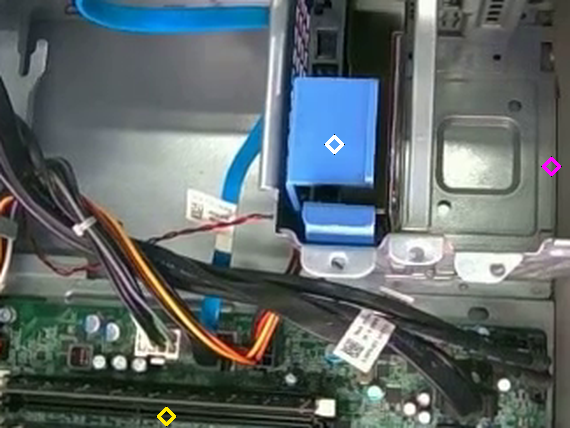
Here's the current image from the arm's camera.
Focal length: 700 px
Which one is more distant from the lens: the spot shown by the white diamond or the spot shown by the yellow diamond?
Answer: the spot shown by the yellow diamond
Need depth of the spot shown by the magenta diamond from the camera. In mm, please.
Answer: about 303mm
